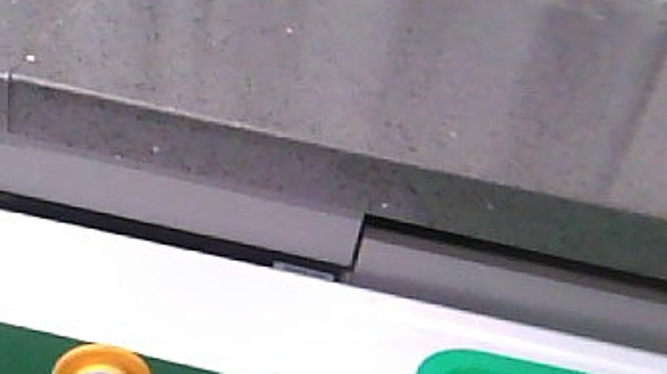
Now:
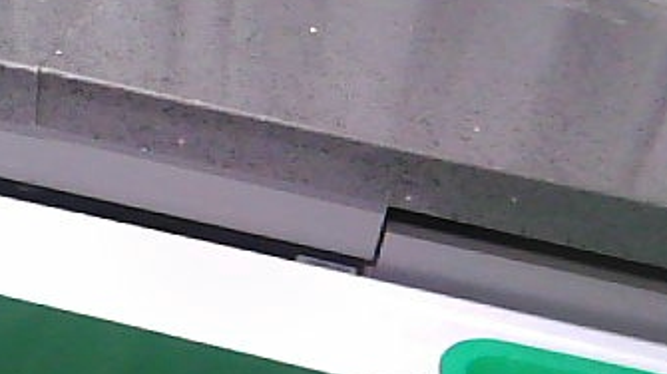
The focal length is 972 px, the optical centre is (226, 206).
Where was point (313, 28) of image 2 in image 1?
[289, 29]
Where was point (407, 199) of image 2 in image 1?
[383, 207]
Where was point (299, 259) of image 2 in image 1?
[276, 266]
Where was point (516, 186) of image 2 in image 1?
[492, 193]
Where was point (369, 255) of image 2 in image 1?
[346, 261]
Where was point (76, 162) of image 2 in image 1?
[50, 169]
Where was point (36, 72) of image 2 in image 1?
[7, 79]
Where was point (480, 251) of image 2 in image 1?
[457, 257]
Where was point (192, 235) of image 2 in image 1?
[166, 242]
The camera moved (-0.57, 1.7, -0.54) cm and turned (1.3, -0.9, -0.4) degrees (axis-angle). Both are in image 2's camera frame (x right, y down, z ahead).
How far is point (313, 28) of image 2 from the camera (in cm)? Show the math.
In image 1: (289, 29)
Lens distortion: small
With the camera's turn undone = (289, 29) rotated by (-1.3, 0.9, 0.4) degrees = (305, 52)
Parallax in y = 52 - 28 = 24 px
Pixels from centre = 52 - 206 = -154 px
Depth = (focal length · move down - pixels from centre · move ahead) / parallax = (972 · 1.7 - (-154) · (-0.54)) / 24 = (1652.4 - 83.16) / 24 = 1569.24 / 24 = 65.4 cm
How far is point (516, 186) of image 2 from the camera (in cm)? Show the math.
In image 1: (492, 193)
Lens distortion: small
With the camera's turn undone = (492, 193) rotated by (-1.3, 0.9, 0.4) degrees = (508, 217)
Parallax in y = 217 - 186 = 31 px
Pixels from centre = 217 - 206 = 11 px
Depth = (focal length · move down - pixels from centre · move ahead) / parallax = (972 · 1.7 - 11 · (-0.54)) / 31 = (1652.4 - (-5.94)) / 31 = 1658.34 / 31 = 53.5 cm
